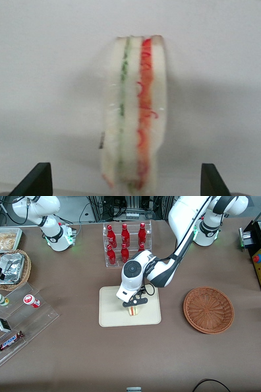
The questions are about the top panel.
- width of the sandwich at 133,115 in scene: 52 mm
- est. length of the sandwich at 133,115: 144 mm
